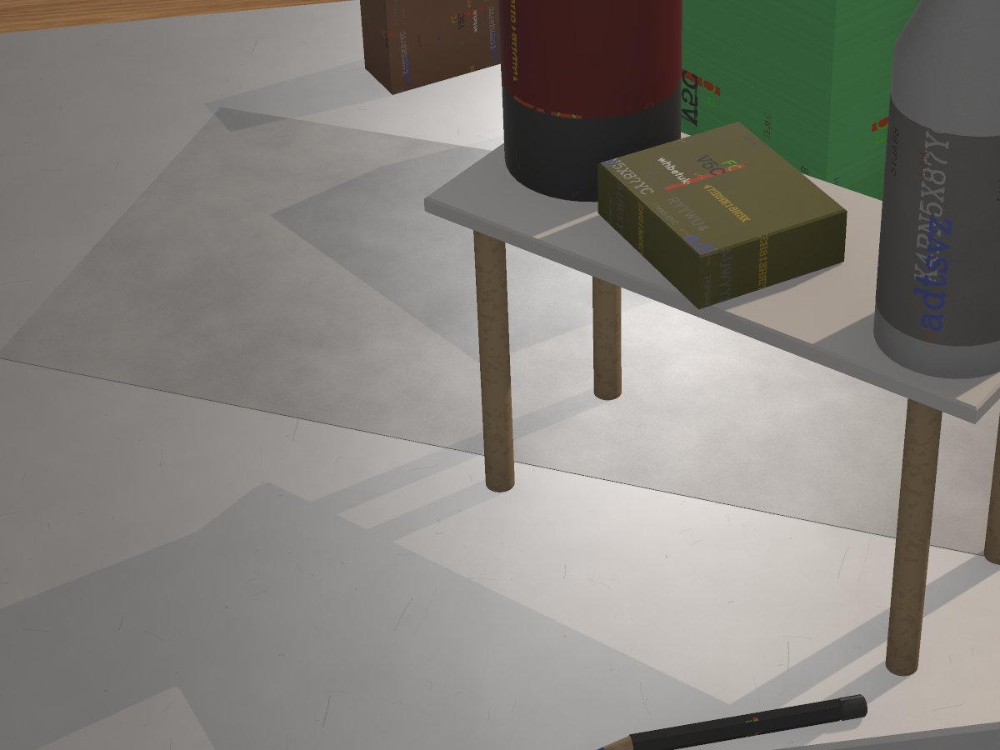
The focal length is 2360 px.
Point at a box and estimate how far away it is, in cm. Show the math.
Pixel: (721, 214)
Edge pixels: (629, 242), (813, 182)
Apparent size = sqrt((813 - 629)**2 + (242 - 182)**2) = 194 px
Real size ~ 7.7 cm
Distance = focal length * real size / apparent size = 2360 * 7.7 / 194 = 93.7 cm
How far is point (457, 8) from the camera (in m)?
1.363
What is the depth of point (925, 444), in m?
0.897
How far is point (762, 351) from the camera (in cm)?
115.5
